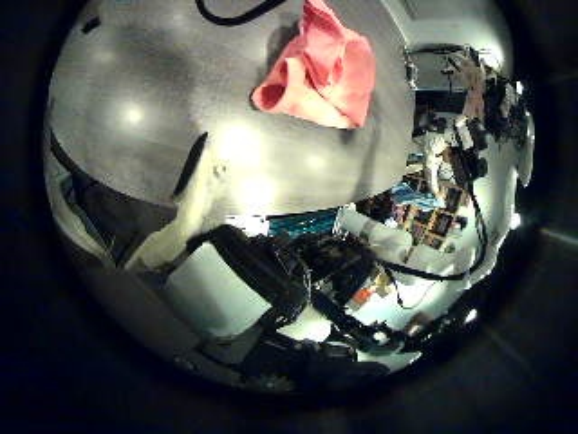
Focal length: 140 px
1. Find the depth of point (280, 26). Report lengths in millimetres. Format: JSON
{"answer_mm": 214}
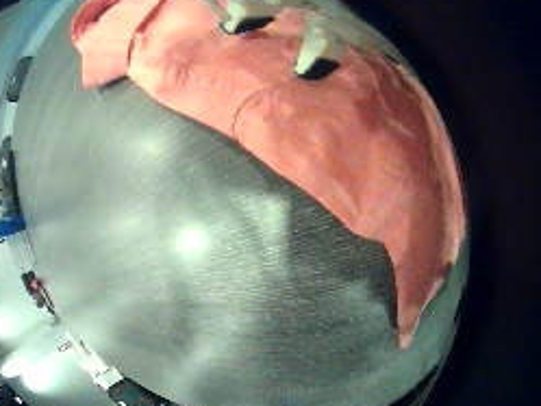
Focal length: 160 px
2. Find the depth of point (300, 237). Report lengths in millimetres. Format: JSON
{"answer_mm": 86}
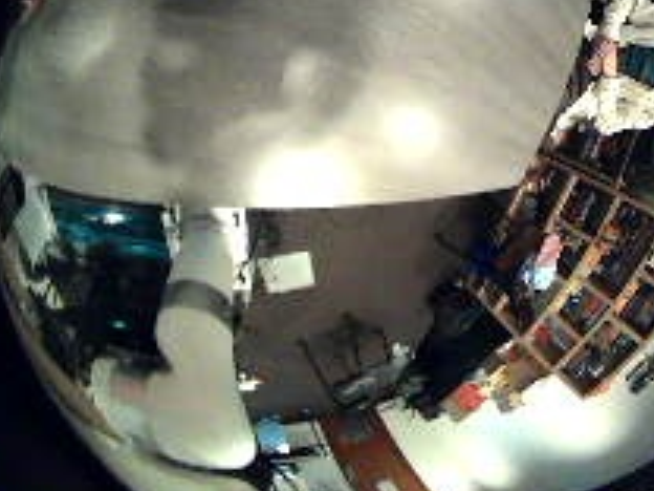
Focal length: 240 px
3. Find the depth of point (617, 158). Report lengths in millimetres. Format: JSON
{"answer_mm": 694}
